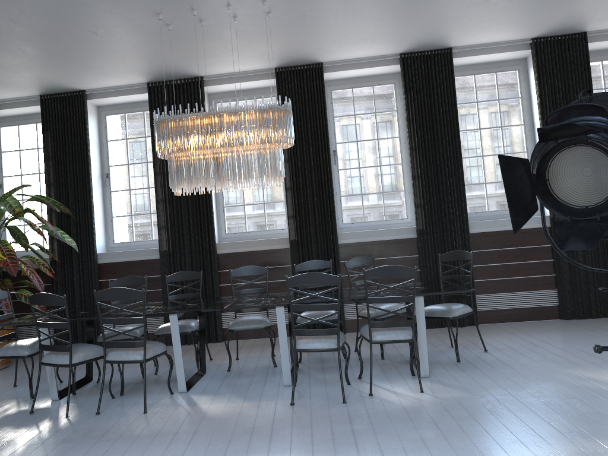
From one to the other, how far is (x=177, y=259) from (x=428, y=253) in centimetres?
306

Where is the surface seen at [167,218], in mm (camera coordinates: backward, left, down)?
(-6599, 1717, 149)

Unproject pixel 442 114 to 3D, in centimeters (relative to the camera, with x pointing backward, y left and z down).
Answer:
(-630, -165, -111)

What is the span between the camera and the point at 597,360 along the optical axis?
14.2 feet

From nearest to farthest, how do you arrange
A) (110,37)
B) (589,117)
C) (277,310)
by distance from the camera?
(589,117)
(277,310)
(110,37)

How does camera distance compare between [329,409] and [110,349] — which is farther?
[110,349]

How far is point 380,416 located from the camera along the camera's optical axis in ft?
11.4

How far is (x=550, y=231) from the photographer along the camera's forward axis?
616cm

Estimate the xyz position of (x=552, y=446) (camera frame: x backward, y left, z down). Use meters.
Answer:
(-2.81, -1.33, 1.28)

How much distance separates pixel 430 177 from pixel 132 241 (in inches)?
156

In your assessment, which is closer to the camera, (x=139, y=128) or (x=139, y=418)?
(x=139, y=418)

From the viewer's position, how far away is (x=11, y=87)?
640cm

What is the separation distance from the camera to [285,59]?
20.4ft

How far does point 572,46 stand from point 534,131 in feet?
3.44

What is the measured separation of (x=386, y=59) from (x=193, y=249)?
3.33 m

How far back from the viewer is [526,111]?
21.5 ft

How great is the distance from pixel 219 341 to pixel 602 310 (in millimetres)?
4484

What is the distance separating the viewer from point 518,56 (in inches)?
256

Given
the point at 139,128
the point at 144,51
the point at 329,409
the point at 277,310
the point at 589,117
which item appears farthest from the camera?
the point at 139,128

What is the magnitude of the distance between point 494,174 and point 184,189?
13.0ft

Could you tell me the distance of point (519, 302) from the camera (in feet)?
20.2

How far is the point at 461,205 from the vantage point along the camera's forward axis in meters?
6.22

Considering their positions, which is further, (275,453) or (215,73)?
(215,73)
